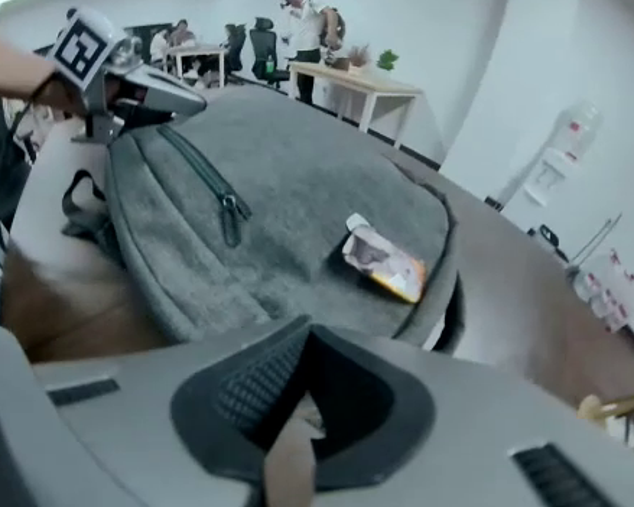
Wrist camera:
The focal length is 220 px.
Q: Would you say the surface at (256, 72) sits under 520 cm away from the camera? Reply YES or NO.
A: YES
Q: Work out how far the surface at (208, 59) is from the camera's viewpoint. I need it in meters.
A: Approx. 2.702 m
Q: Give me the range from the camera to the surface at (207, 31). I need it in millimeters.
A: Approx. 3264 mm
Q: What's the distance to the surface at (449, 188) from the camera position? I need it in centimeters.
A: Approx. 44.3 cm
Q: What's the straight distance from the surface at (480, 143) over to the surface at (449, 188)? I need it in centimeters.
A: Approx. 185.5 cm
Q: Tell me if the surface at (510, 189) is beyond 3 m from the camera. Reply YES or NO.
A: NO
